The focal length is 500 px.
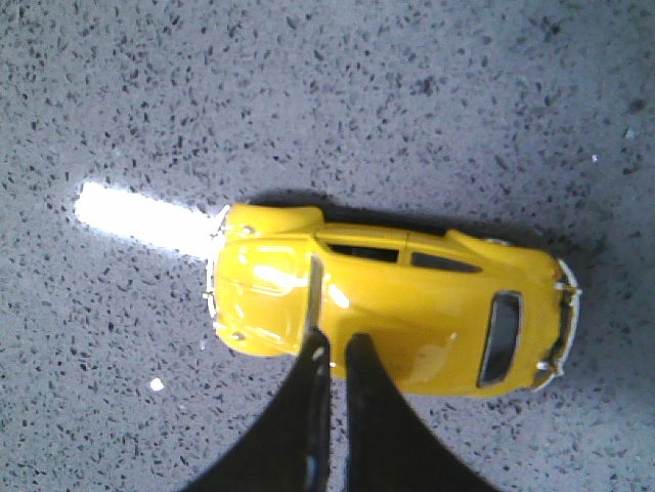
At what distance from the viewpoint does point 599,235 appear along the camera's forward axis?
0.502ft

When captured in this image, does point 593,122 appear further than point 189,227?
No

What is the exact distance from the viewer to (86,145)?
175mm

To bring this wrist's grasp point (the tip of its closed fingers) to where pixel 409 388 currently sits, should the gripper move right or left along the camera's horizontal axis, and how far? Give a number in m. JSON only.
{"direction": "right", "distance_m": 0.020}

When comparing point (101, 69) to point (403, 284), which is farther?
point (101, 69)

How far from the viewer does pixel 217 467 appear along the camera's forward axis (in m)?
0.07

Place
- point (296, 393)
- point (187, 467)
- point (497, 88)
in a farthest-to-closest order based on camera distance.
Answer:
point (187, 467) > point (497, 88) > point (296, 393)

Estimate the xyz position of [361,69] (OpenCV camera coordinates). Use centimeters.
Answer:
(0.9, -5.1, 15.4)

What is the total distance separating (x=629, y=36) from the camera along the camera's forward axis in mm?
142

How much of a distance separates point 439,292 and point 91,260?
127 mm

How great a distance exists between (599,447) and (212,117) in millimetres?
166

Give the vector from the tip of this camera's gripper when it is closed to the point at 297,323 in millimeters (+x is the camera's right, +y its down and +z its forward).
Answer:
(-10, -7, 24)

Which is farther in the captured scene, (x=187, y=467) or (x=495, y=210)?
(x=187, y=467)

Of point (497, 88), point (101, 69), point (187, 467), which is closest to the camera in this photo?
point (497, 88)

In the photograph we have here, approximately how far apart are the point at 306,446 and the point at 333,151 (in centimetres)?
10.6

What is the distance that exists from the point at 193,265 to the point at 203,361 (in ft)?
0.12

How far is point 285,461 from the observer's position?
0.222ft

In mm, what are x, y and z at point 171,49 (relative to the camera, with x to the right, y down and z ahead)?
(-52, -60, 164)

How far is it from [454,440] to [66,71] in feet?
0.60

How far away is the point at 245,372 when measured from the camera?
182 mm

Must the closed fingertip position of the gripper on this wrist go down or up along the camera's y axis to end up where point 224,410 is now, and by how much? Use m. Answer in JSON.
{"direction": "down", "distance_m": 0.033}

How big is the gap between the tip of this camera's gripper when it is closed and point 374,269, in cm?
2.8

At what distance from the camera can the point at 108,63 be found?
16.8cm

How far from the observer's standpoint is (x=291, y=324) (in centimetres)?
14.3

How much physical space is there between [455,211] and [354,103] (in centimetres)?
4.7

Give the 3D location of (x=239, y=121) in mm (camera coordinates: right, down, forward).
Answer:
(-30, -37, 164)

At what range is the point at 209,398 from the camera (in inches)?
7.32
